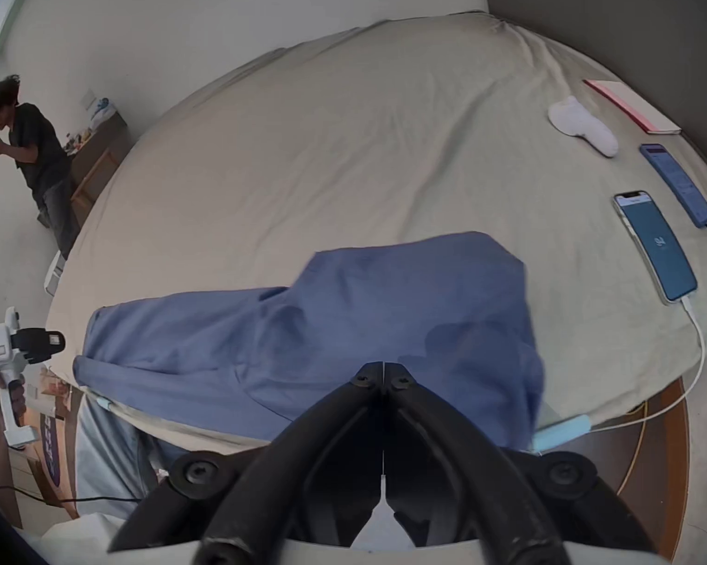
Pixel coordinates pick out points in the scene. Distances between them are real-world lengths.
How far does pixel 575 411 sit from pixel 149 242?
26.38 inches

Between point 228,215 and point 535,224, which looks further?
point 228,215

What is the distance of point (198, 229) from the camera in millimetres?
382

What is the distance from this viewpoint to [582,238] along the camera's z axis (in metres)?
0.200

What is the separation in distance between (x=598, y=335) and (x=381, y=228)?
24.3cm

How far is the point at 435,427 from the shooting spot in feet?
0.217

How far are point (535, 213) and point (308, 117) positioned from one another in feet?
1.460

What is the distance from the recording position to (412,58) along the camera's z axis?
491mm

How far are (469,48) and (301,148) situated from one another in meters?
0.562

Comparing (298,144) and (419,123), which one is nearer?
(419,123)

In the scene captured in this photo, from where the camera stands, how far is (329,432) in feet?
0.219

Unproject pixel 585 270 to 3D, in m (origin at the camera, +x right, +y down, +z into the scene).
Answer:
(0.222, -0.006, 0.188)

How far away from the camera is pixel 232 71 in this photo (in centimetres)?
101.0

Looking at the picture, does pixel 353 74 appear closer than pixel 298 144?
No

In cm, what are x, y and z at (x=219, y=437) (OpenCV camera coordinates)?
(-13.6, 15.7, 21.7)

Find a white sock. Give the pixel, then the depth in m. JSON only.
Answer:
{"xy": [584, 133], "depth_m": 0.242}

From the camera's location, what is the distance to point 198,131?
63.8 cm

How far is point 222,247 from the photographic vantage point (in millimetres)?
342
